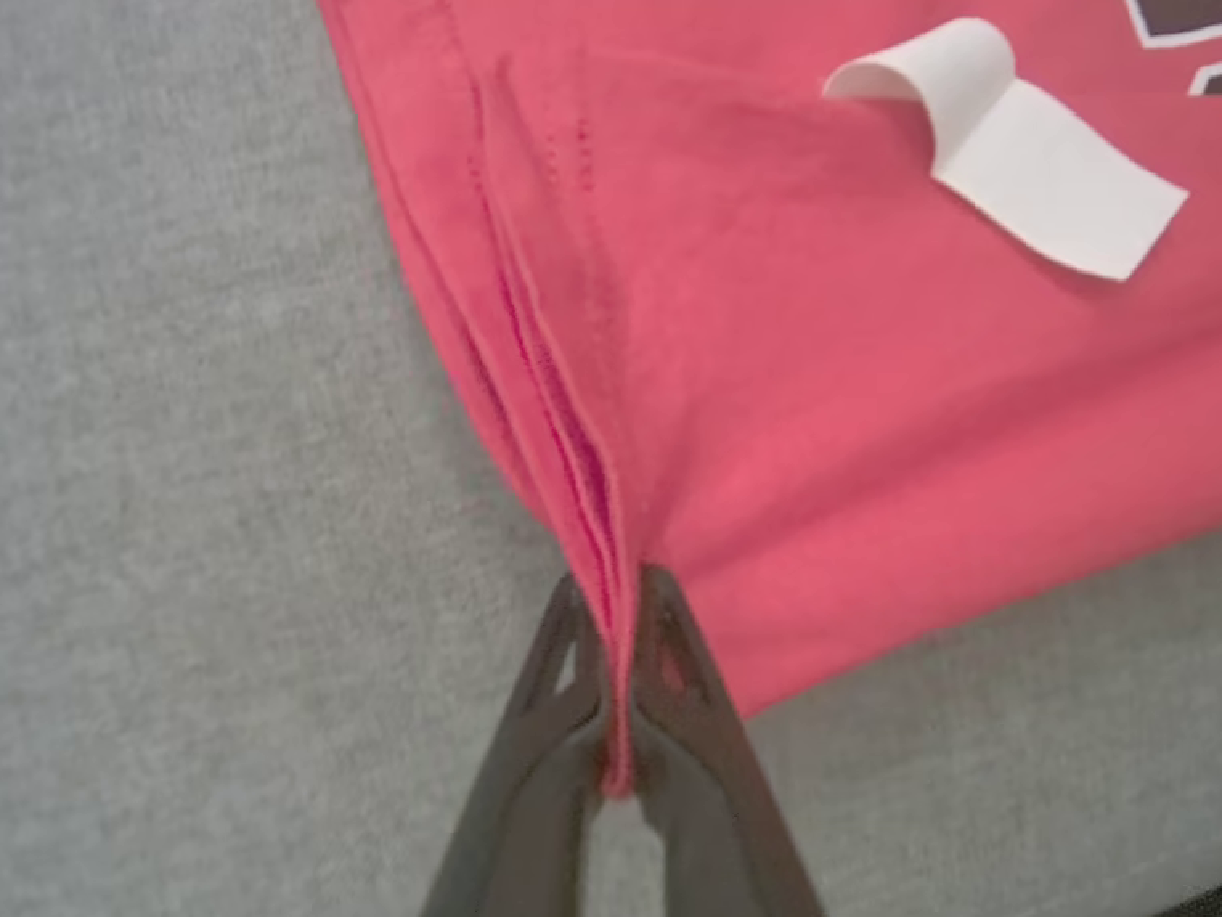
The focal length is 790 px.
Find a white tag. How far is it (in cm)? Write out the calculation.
Pixel: (1025, 159)
Edge pixels: (891, 47), (1152, 245)
Apparent size = sqrt((1152 - 891)**2 + (245 - 47)**2) = 328 px
Actual size ~ 5.7 cm
Depth = focal length * actual size / apparent size = 790 * 5.7 / 328 = 13.7 cm
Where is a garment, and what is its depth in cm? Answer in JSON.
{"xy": [818, 403], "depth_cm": 12.8}
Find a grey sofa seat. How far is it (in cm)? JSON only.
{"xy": [76, 564], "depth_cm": 11.6}
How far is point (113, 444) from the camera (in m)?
0.118
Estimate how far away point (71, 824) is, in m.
0.115
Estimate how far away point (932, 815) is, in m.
0.135
